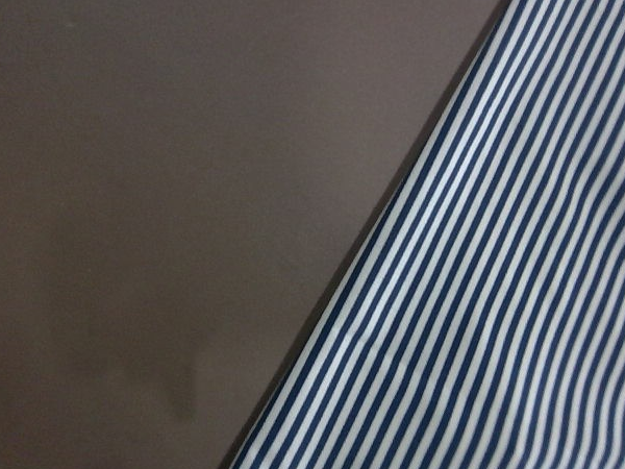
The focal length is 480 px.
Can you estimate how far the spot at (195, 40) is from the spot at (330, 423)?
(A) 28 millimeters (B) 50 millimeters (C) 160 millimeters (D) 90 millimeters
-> C
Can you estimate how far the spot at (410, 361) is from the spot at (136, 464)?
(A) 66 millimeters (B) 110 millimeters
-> B
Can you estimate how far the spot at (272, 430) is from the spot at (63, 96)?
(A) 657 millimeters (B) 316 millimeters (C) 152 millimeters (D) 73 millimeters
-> C
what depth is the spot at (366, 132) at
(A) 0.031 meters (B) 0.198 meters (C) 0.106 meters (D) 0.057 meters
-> B
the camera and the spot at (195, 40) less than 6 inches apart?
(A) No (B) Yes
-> A
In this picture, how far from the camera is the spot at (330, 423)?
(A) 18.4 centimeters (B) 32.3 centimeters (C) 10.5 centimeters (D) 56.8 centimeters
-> A
